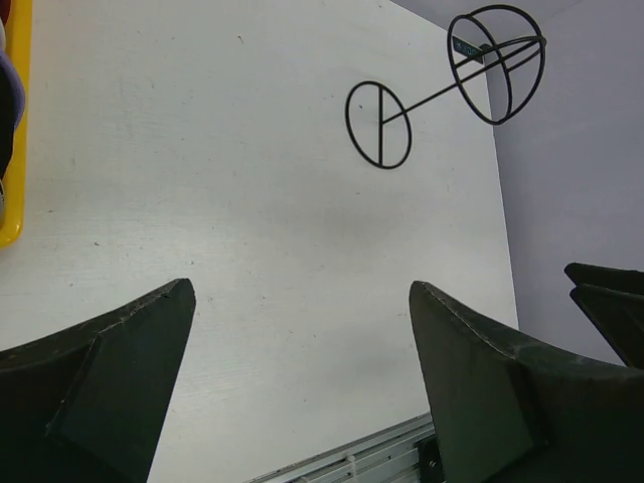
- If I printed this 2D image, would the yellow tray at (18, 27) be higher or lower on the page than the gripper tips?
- Higher.
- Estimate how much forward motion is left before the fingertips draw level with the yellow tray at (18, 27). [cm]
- 25 cm.
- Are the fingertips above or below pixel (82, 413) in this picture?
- Above.
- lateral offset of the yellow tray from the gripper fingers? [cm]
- Left 23 cm.
